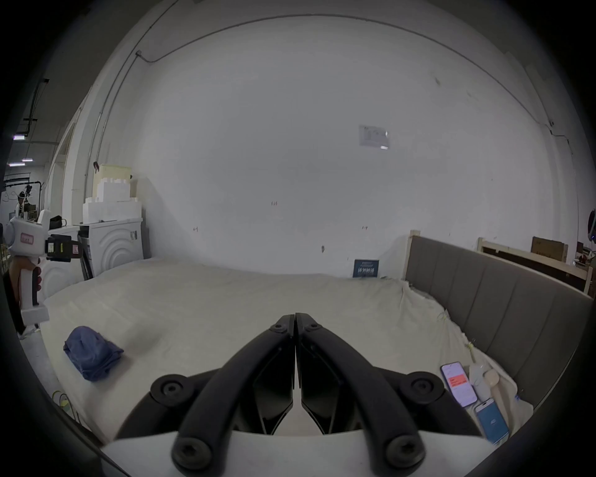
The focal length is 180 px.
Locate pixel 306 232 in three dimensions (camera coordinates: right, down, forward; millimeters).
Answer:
(51, -43, 1159)

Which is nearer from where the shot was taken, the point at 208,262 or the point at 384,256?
the point at 384,256

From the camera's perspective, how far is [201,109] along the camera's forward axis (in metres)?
1.092

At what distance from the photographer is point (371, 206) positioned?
42.92 inches

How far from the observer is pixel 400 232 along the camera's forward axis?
109.0 cm

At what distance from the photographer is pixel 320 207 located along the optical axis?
1127mm

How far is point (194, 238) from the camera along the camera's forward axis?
1.254 meters

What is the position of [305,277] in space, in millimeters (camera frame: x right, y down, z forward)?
(45, 244, 1103)

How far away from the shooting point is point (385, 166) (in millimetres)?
1039

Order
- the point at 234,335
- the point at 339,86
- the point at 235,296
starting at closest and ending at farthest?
1. the point at 234,335
2. the point at 235,296
3. the point at 339,86

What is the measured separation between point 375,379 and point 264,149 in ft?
4.193

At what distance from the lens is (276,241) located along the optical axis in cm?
118.7

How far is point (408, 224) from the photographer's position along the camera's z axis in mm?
1076

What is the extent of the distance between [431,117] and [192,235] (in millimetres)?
2153

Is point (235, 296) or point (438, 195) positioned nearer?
point (235, 296)

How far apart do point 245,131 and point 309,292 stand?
3.820 ft

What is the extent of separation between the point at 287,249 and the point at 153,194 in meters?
1.374

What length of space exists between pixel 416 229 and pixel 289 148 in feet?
3.448

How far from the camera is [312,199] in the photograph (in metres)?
1.125

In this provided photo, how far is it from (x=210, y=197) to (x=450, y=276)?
5.035ft

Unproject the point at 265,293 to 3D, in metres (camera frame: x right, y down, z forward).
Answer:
(-0.164, 0.268, 0.837)

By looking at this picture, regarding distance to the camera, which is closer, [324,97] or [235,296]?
[235,296]

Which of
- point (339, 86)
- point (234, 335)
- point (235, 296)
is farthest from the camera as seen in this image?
point (339, 86)
